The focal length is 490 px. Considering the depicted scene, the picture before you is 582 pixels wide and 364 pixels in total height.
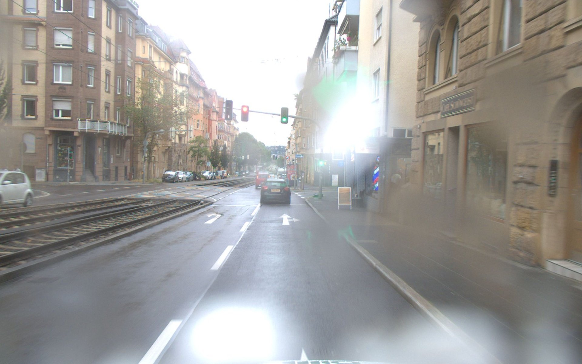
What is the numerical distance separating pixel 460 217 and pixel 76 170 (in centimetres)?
4462

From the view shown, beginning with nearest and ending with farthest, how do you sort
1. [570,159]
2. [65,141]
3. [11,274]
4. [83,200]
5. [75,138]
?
[11,274] < [570,159] < [83,200] < [75,138] < [65,141]

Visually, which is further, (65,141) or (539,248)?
(65,141)

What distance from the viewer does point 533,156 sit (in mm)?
8572

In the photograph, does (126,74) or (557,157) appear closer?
(557,157)

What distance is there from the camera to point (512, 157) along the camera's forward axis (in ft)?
30.8

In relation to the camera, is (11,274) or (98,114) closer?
(11,274)

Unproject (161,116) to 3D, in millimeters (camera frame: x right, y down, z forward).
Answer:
(-15209, -6700, 55276)

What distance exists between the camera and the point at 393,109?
2172 cm

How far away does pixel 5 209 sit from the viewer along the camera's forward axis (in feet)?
63.5

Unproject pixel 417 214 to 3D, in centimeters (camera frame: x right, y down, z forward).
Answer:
(391, 108, 1568)

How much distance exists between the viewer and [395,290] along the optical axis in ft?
22.7

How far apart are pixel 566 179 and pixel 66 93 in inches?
1889

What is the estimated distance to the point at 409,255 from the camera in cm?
947

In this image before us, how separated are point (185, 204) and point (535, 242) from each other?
2300cm

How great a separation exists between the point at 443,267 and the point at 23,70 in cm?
5060

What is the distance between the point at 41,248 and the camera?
1119 cm

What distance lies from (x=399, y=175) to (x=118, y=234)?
13.7m

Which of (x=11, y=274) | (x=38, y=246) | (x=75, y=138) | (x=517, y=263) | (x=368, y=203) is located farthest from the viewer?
(x=75, y=138)

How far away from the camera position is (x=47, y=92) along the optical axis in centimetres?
4668

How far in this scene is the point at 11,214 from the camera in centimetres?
1789

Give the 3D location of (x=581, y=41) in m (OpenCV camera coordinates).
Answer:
(4.34, -1.99, 7.43)

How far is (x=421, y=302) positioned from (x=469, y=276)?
1871 mm
